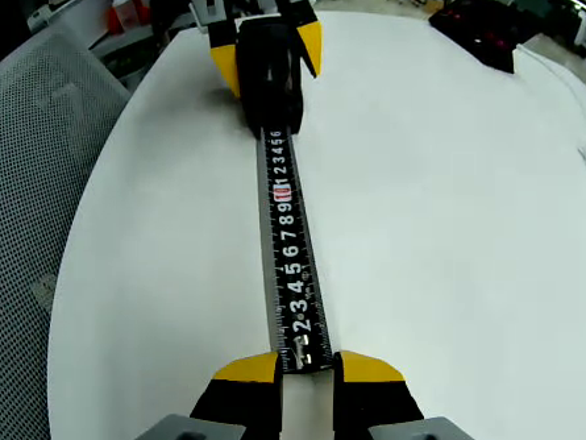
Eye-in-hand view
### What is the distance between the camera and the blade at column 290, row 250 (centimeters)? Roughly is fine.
15

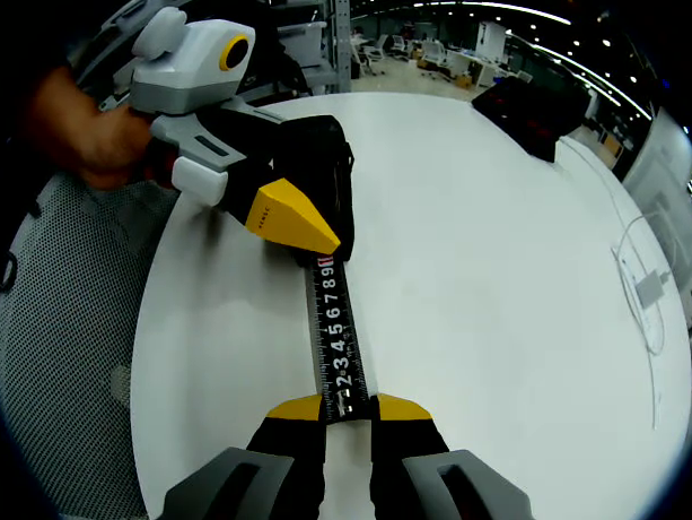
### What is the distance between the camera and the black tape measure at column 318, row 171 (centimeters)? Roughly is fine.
14

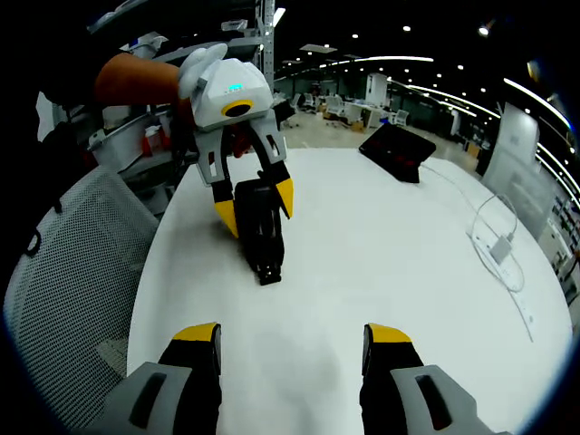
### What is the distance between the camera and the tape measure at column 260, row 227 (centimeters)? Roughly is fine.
19

